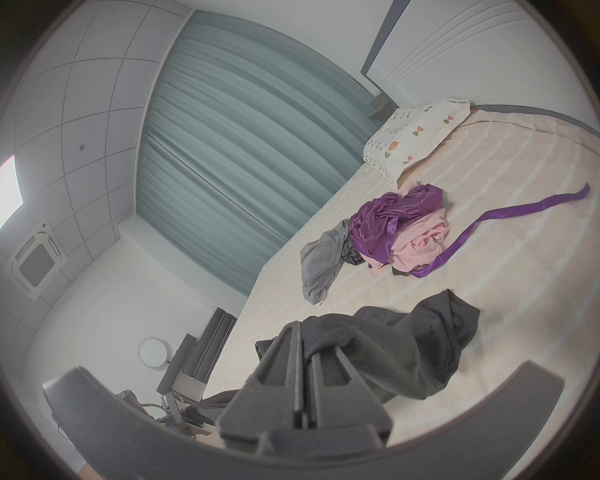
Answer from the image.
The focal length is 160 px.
<question>Is the surface at (179,334) more in the foreground than the surface at (277,162)?</question>
<answer>No</answer>
<question>How far back from the lens is the surface at (220,170) in cm? Roughly is fine.</question>
<answer>Roughly 160 cm</answer>
<question>Can you see whether the surface at (298,314) or the surface at (361,122) is farther from the camera?</question>
<answer>The surface at (361,122)</answer>
<question>How far away from the viewer does the surface at (245,234) sit in cm? Roughly is fine.</question>
<answer>Roughly 205 cm</answer>
<question>I'd like to know the distance between the surface at (245,234) and the surface at (298,314). (Unit: cm) Roughly is fine.</question>
<answer>Roughly 167 cm</answer>
